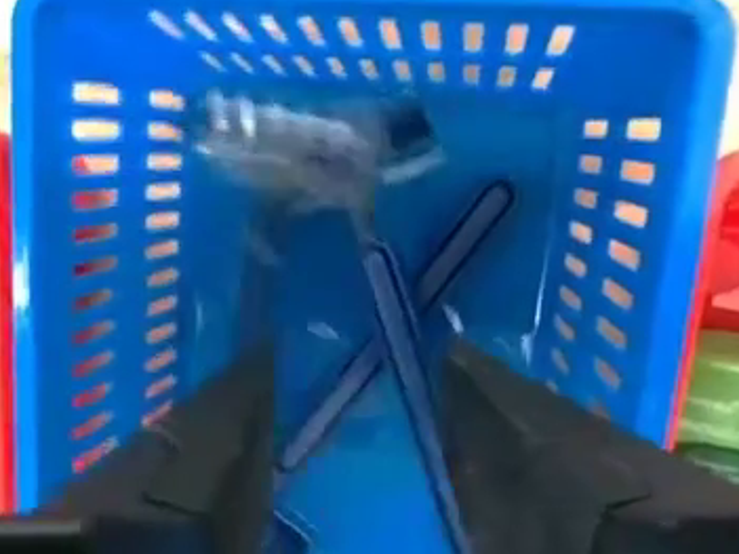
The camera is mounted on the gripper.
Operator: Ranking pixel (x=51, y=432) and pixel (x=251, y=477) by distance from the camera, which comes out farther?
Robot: Pixel (x=51, y=432).
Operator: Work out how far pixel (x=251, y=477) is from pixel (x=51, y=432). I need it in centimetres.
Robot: 6.4 cm.
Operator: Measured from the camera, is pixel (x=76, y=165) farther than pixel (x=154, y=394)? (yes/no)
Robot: No.
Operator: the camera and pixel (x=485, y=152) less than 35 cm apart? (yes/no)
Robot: Yes.
